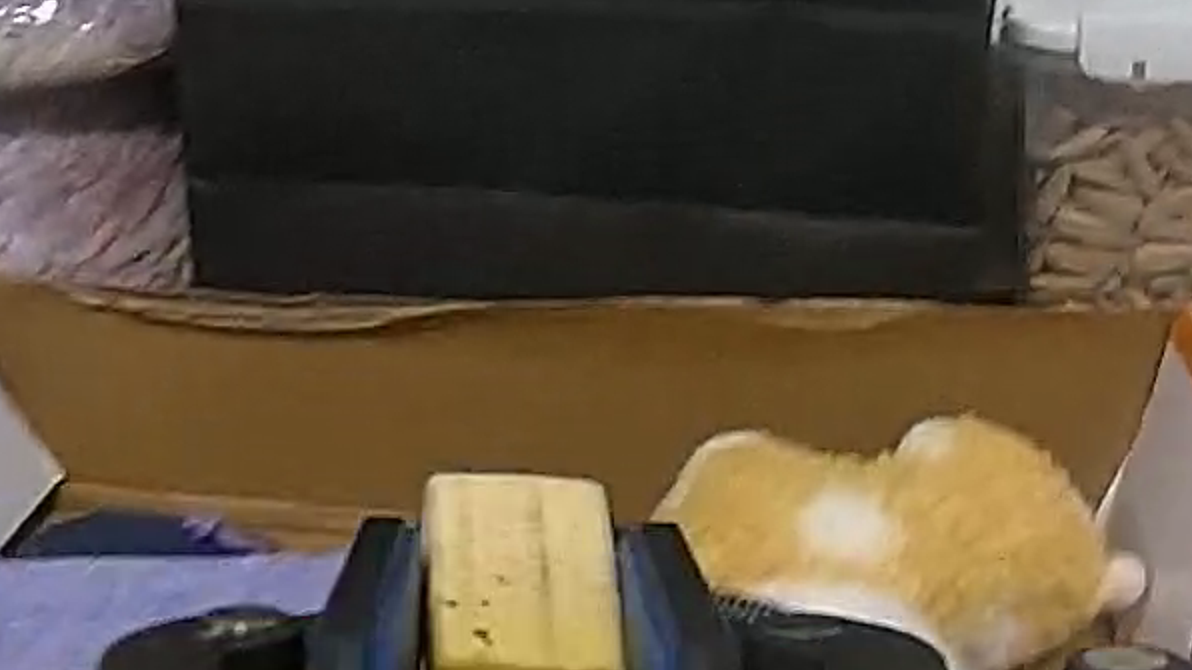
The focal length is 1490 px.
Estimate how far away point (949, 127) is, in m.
0.41
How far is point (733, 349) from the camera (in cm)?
35.9
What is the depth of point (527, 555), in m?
0.12
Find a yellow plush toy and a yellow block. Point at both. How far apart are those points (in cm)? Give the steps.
Yellow plush toy: at (969, 543), depth ≈ 29.4 cm
Yellow block: at (523, 553), depth ≈ 12.0 cm
Gap across the image ≈ 10.1 cm
Depth gap = 29.4 - 12.0 = 17.4 cm
Distance = sqrt(gap across the image^2 + depth gap^2) = sqrt(10.1^2 + 17.4^2) = 20.1 cm
